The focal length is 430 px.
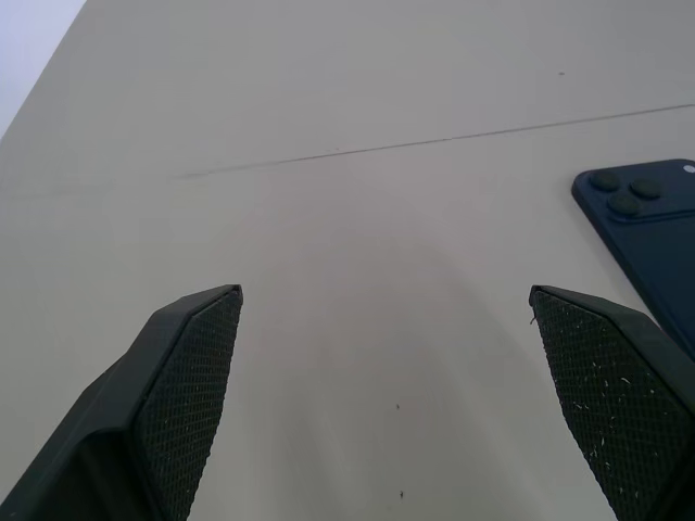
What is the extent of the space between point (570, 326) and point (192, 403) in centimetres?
7.2

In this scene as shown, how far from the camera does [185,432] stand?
0.068 meters

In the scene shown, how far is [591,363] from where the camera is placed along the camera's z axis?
77 millimetres

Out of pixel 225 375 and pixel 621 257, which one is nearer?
pixel 225 375

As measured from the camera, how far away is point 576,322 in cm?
8.2

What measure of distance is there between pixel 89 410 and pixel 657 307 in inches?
7.63

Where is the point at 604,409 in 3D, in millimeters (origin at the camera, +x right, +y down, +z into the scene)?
(44, 25, 73)

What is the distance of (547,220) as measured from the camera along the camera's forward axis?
0.716ft

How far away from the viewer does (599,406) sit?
75 millimetres

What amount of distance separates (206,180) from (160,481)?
0.216 metres

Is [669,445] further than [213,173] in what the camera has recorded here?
No

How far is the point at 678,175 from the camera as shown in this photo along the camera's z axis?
21.5 centimetres

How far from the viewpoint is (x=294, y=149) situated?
0.263m

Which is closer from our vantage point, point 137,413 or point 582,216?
point 137,413

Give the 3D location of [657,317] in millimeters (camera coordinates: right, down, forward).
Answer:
(123, 22, 169)

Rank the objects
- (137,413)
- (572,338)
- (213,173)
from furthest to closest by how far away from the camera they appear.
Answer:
(213,173) > (572,338) > (137,413)

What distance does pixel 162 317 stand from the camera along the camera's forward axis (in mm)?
74

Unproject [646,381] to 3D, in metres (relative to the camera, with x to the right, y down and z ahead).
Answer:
(0.044, 0.018, 0.063)

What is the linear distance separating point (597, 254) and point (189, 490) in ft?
0.663

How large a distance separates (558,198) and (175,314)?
213 mm

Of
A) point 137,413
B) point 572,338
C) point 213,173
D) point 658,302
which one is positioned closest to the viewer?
point 137,413

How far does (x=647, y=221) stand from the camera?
7.77 inches

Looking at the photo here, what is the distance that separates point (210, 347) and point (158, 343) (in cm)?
1.4
